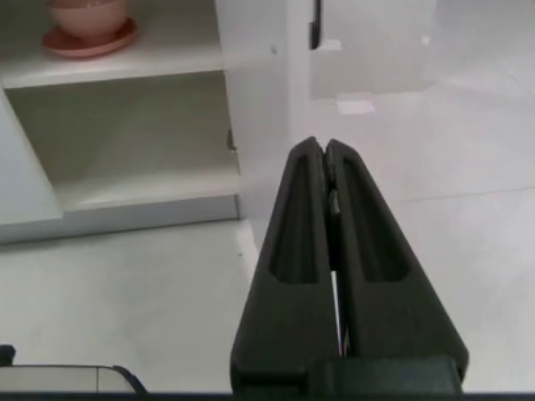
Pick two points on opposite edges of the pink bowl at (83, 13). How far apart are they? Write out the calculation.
True size ≈ 12.6 cm
Endpoints: (50, 13), (126, 13)
Size in the image = 126 - 50 = 76 px
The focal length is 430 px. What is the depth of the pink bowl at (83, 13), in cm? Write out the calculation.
Distance = focal length × true size / size in the image = 430 × 12.6 / 76 = 71.3 cm
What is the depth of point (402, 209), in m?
1.02
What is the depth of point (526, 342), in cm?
77.1
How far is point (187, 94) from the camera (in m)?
1.13
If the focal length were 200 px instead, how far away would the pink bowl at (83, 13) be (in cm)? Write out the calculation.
Distance = focal length × true size / size in the image = 200 × 12.6 / 76 = 33.2 cm
